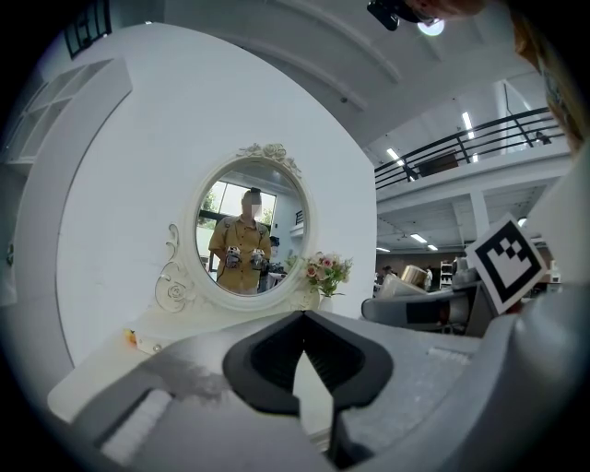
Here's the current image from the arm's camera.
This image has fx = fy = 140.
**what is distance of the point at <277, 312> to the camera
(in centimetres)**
52.0

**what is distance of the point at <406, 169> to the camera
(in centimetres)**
232.5

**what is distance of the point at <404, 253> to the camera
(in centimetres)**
434.8

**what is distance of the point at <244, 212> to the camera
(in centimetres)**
52.0

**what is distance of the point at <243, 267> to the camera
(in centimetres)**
50.0

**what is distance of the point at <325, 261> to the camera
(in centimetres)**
49.0

